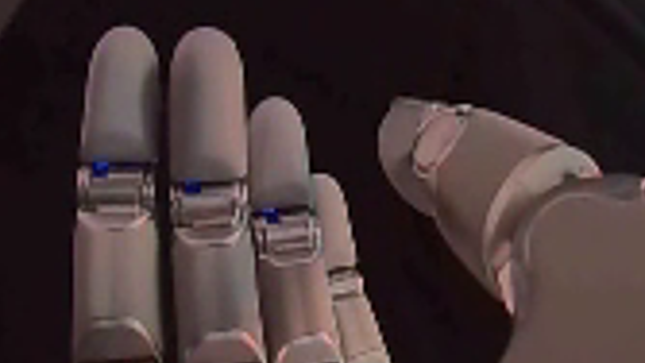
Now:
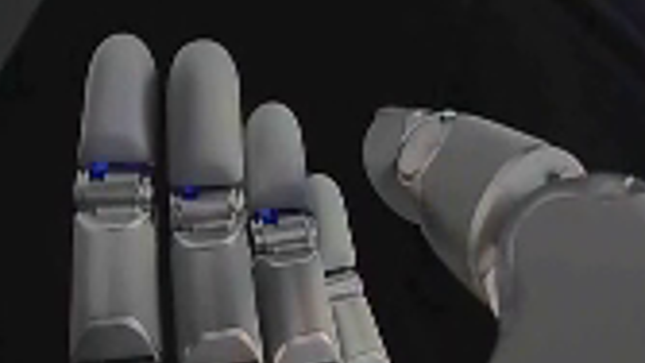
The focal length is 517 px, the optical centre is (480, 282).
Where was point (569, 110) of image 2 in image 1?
[570, 101]
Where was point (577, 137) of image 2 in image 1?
[582, 131]
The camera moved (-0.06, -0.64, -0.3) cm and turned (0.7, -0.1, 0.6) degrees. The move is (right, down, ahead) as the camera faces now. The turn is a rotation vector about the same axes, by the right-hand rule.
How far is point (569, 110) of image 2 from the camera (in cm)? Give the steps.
Same point in image 1: (570, 101)
Lens distortion: too large to triangulate
Depth ≈ 93.7 cm
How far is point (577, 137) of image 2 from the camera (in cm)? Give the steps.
Same point in image 1: (582, 131)
Lens distortion: too large to triangulate
Depth ≈ 93.3 cm
